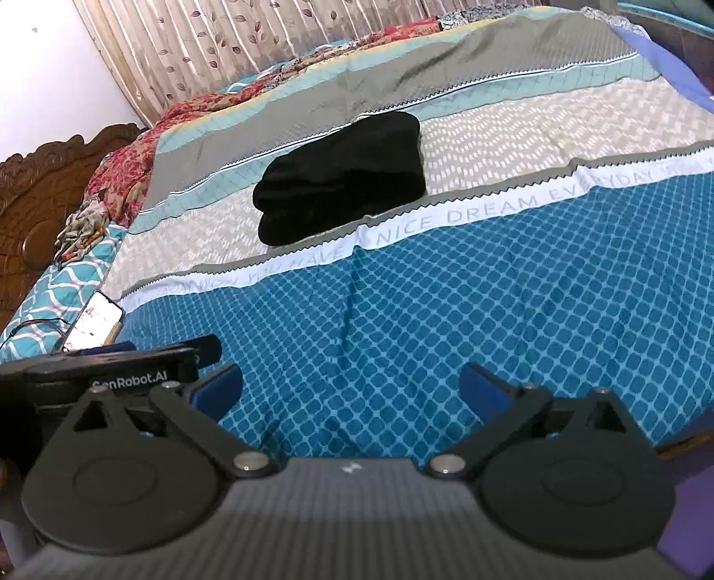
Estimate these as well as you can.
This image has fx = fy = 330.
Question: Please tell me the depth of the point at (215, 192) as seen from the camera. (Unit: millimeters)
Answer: About 599mm from the camera.

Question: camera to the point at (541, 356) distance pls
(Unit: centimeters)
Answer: 18.3cm.

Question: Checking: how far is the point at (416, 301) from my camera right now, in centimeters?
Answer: The camera is 25.2cm from the point at (416, 301).

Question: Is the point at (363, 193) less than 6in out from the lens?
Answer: no

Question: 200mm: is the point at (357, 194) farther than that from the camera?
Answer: yes

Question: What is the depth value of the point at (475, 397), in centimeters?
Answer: Estimated at 11.3cm.

